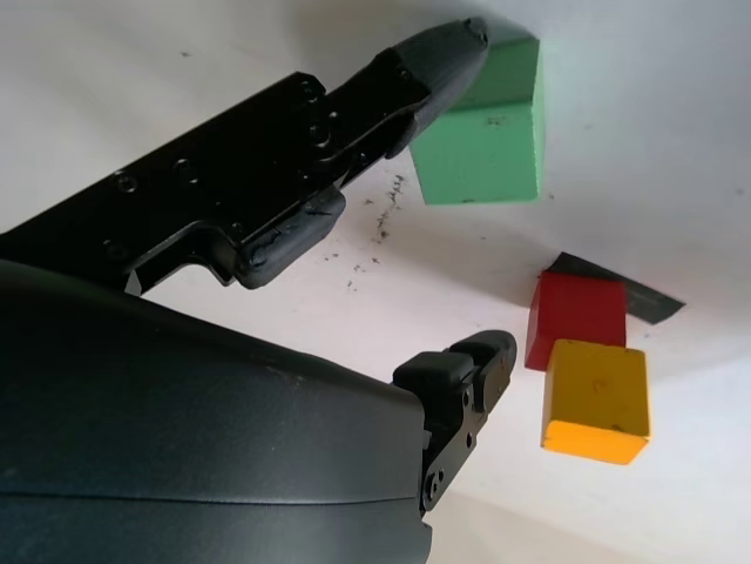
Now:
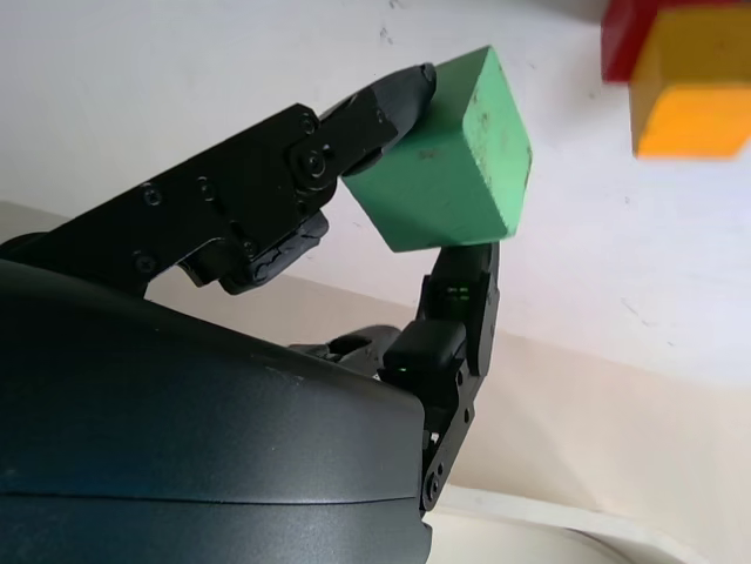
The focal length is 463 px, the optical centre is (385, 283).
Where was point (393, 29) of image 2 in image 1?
[359, 283]
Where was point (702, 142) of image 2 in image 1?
[594, 452]
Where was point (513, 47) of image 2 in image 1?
[459, 307]
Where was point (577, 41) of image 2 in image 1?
[512, 311]
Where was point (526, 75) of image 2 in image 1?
[472, 326]
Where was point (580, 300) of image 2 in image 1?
[546, 488]
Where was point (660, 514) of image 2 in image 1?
out of view
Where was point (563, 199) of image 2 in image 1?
[518, 411]
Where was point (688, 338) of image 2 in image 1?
[659, 535]
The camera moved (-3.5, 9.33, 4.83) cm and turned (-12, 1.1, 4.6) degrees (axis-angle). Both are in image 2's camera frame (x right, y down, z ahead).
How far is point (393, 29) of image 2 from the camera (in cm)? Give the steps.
In image 1: (359, 283)
Lens distortion: small
With the camera's turn undone = (359, 283) rotated by (12, -1.1, -4.6) degrees = (346, 187)
Disparity in y = 187 - 29 = 158 px
Pixels from centre = 187 - 283 = -96 px
Depth = (focal length × move down - pixels from centre × move ahead) / disparity = (463 × 9.33 - (-96) × 4.83) / 158 = (4319.79 - (-463.68)) / 158 = 4783.47 / 158 = 30.3 cm
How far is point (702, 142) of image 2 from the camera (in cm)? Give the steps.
In image 1: (594, 452)
Lens distortion: small
With the camera's turn undone = (594, 452) rotated by (12, -1.1, -4.6) degrees = (582, 332)
Disparity in y = 332 - 142 = 190 px
Pixels from centre = 332 - 283 = 49 px
Depth = (focal length × move down - pixels from centre × move ahead) / disparity = (463 × 9.33 - 49 × 4.83) / 190 = (4319.79 - 236.67) / 190 = 4083.12 / 190 = 21.5 cm
